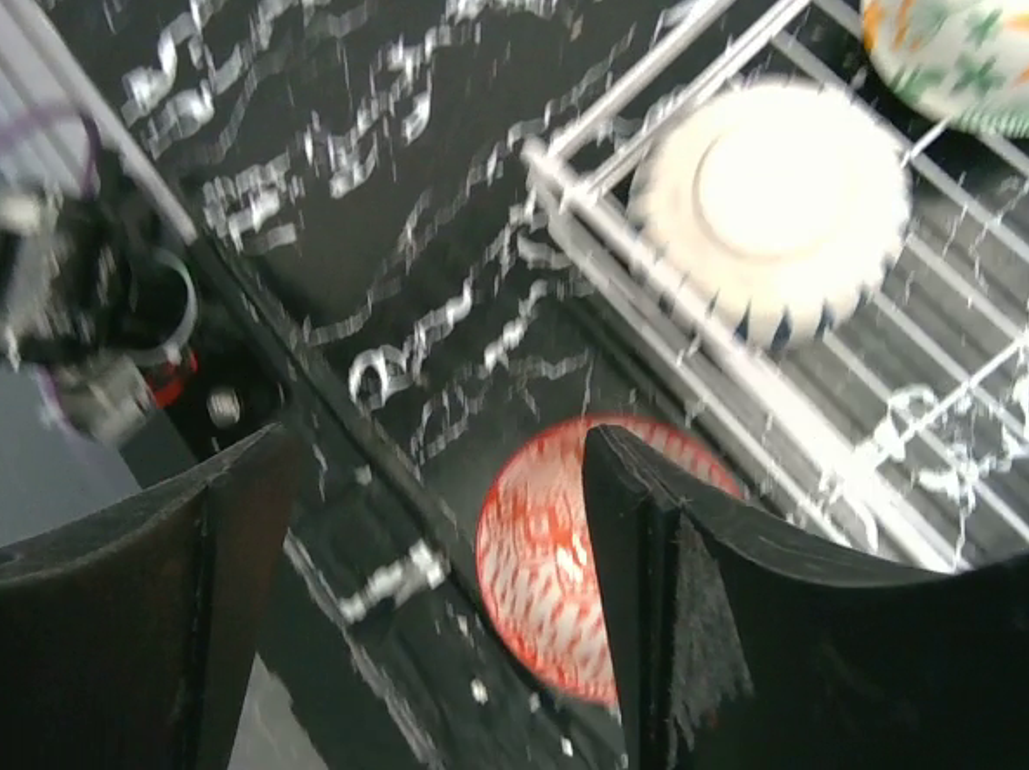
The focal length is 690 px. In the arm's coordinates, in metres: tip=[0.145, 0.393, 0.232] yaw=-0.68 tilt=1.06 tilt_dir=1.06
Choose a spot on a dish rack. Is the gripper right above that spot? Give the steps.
Dish rack: at (882, 432)
Where the gripper would land: (554, 450)
Gap right in the image ≈ 0.147 m
Gap up in the image ≈ 0.007 m
Image right, in the arm's axes = (cos(yaw), sin(yaw)) = (cos(-0.68), sin(-0.68)) = (0.778, -0.629)
Image up, in the arm's axes = (-sin(yaw), cos(yaw)) = (0.629, 0.778)
Move = gap right * image right + gap up * image up = 0.147 * (0.778, -0.629) + 0.007 * (0.629, 0.778) = (0.119, -0.087) m
Goal = tip + move = (0.145, 0.393) + (0.119, -0.087) = (0.264, 0.306) m
Distance to move = sqrt(0.119^2 + (-0.087)^2) = 0.147 m
Lined up (within 0.02 m)? 0.147 >= 0.02, so no
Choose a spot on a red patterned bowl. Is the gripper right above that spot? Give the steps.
Red patterned bowl: at (535, 569)
Where the gripper would land: (554, 450)
Gap right in the image ≈ -0.015 m
Gap up in the image ≈ -0.056 m
Image right, in the arm's axes = (cos(yaw), sin(yaw)) = (cos(-0.68), sin(-0.68)) = (0.778, -0.629)
Image up, in the arm's axes = (-sin(yaw), cos(yaw)) = (0.629, 0.778)
Move = gap right * image right + gap up * image up = -0.015 * (0.778, -0.629) + (-0.056) * (0.629, 0.778) = (-0.047, -0.034) m
Goal = tip + move = (0.145, 0.393) + (-0.047, -0.034) = (0.098, 0.359) m
Distance to move = sqrt((-0.047)^2 + (-0.034)^2) = 0.058 m
Lined up (within 0.02 m)? 0.058 >= 0.02, so no
